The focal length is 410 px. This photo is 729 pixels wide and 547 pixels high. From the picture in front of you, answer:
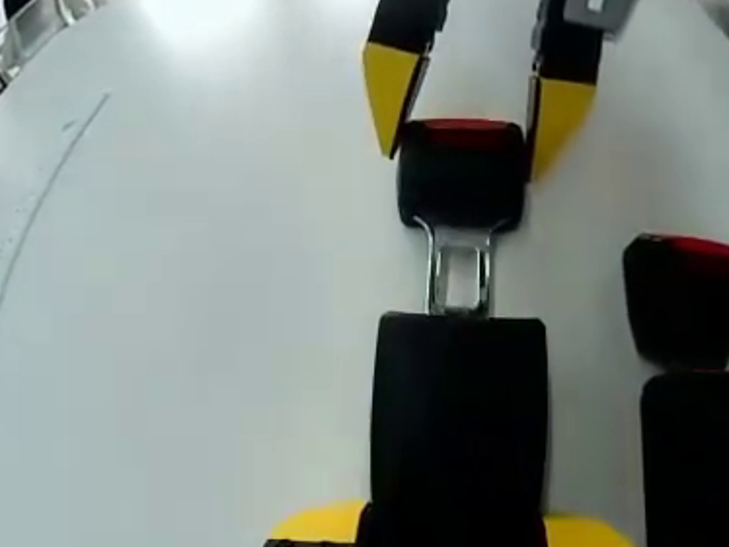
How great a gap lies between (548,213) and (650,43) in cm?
21.3

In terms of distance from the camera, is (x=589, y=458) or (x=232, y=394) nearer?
(x=589, y=458)

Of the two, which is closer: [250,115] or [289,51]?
[250,115]

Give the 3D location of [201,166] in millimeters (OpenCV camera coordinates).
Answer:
(-90, -59, 208)

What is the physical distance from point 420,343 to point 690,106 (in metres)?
0.242

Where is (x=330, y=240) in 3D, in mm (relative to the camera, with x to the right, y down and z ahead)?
(-14, -14, 171)

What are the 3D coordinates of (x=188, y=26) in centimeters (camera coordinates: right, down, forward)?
(-18.1, -23.7, 32.0)

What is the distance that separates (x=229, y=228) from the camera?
183mm

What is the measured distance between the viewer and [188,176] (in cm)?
20.7

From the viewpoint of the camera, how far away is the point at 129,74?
29.6cm

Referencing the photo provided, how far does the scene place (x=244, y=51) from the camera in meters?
0.265

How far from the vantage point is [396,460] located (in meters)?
0.097

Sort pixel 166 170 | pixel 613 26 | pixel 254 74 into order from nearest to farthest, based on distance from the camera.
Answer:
pixel 613 26 → pixel 166 170 → pixel 254 74

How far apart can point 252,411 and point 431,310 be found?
76 mm

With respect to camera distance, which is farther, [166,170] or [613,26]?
[166,170]

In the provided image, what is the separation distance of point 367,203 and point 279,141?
0.221 feet

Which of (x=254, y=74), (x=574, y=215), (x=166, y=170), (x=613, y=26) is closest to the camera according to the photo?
(x=613, y=26)

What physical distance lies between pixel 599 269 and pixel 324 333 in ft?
0.364

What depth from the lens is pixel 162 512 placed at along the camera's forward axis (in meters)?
0.128

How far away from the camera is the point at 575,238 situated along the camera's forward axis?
15.4 centimetres

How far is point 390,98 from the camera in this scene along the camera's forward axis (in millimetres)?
151

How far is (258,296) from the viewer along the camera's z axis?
0.164m

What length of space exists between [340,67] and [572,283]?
0.185m
